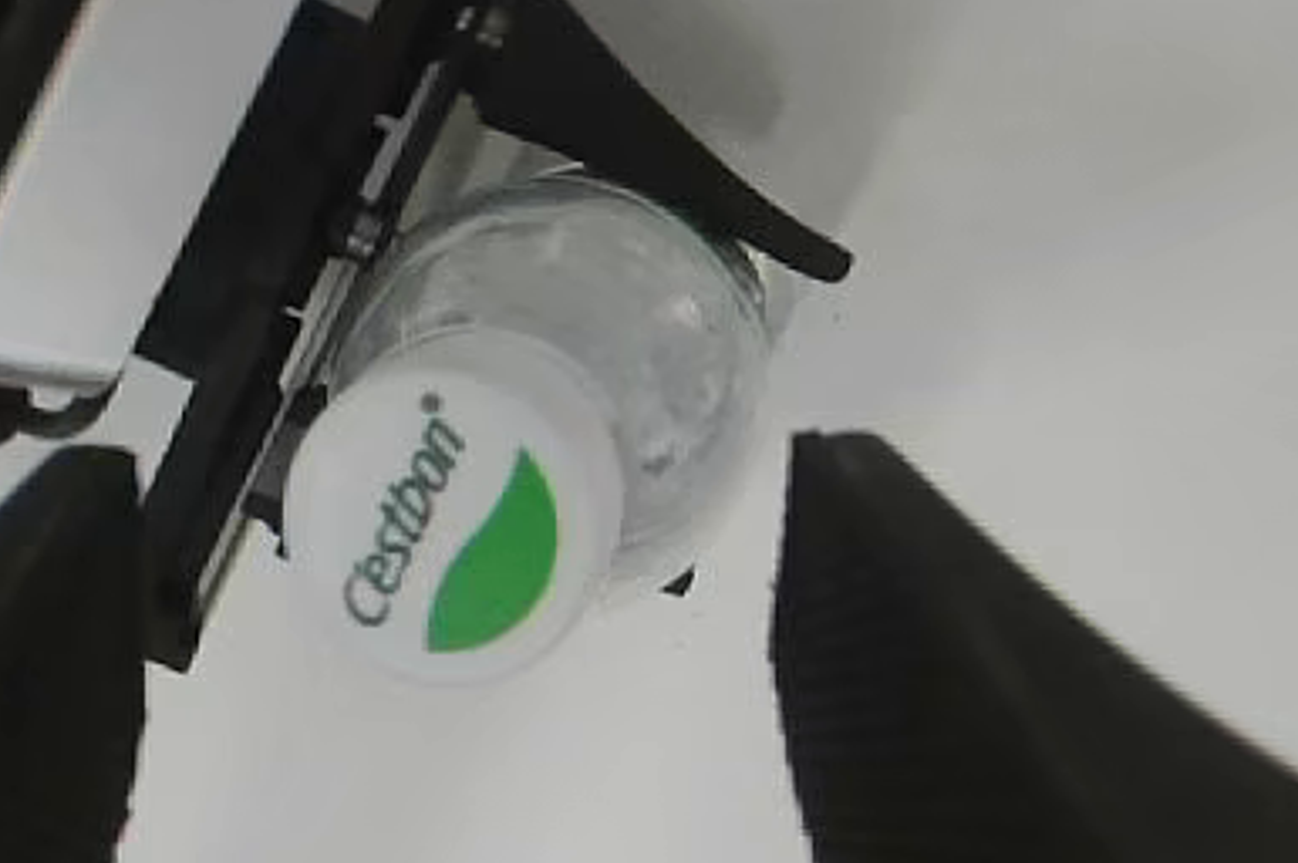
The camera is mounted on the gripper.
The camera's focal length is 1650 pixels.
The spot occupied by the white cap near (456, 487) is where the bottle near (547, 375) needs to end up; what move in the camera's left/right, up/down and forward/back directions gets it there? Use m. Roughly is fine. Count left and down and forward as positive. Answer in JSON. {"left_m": 0.01, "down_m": 0.01, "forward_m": 0.00}
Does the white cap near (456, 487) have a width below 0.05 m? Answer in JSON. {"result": true}
